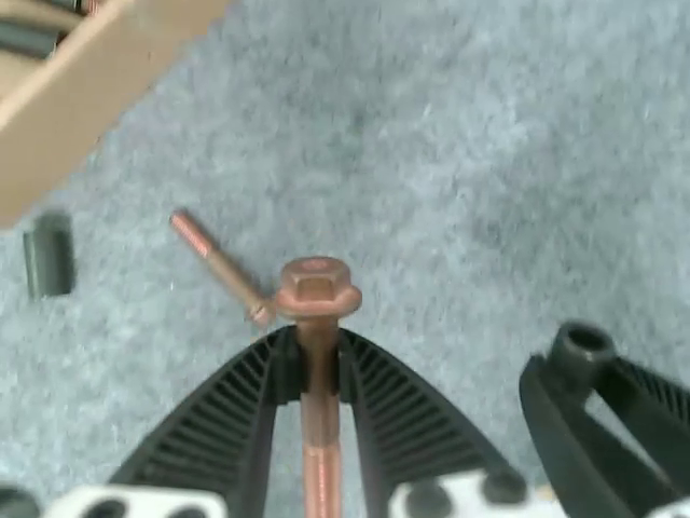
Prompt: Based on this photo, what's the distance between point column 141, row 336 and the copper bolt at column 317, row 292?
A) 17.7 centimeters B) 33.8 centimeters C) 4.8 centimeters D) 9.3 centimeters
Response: A

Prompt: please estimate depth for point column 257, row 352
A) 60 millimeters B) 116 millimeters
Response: B

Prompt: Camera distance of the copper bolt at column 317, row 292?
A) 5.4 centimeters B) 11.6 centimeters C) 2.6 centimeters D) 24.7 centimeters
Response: B

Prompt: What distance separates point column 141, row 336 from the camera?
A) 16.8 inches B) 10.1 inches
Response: B

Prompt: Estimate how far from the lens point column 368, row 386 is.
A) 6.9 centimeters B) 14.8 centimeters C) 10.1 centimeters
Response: C

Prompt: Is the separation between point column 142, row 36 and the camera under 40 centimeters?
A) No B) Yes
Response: B

